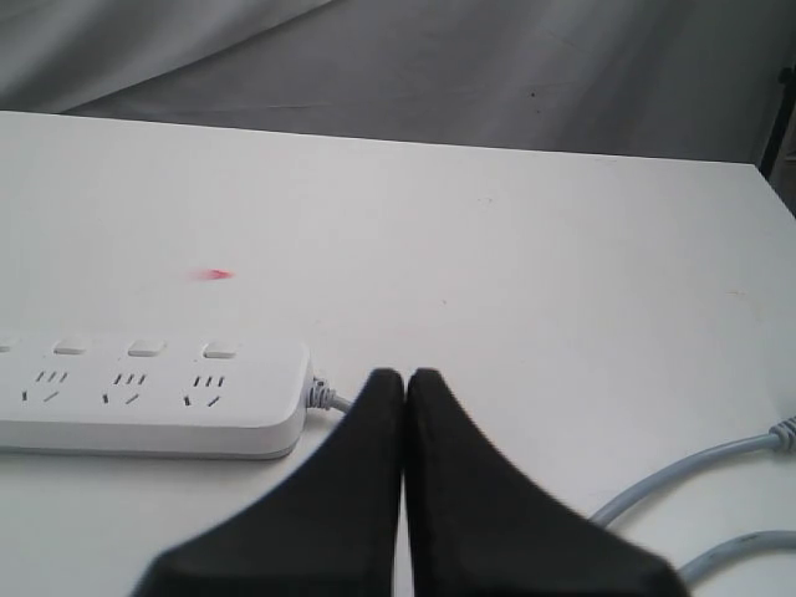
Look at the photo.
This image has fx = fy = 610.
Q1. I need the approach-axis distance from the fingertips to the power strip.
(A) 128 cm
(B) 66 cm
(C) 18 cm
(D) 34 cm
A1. (C) 18 cm

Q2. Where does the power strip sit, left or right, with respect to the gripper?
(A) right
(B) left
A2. (B) left

